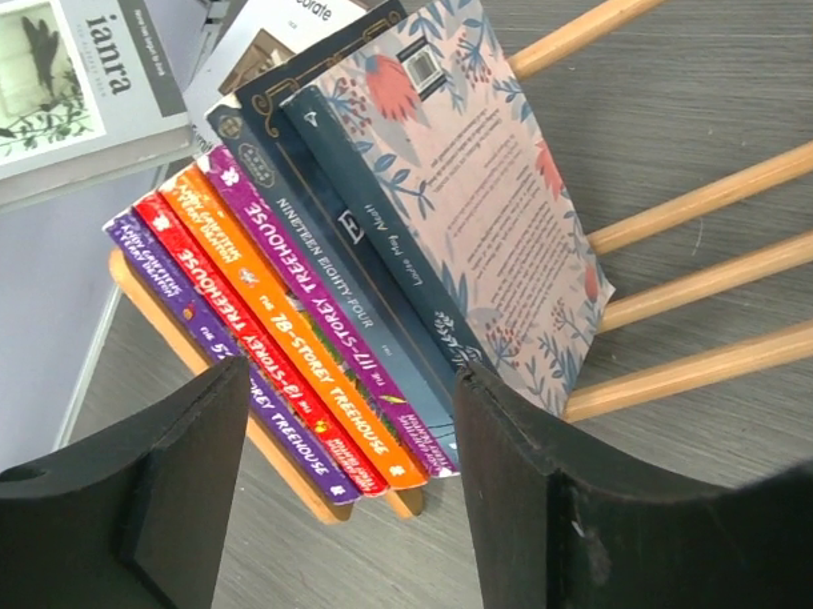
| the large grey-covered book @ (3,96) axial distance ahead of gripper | 28.0 centimetres. |
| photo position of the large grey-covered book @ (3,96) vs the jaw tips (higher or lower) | Higher. |
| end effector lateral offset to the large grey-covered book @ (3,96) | Left by 24.2 centimetres. |
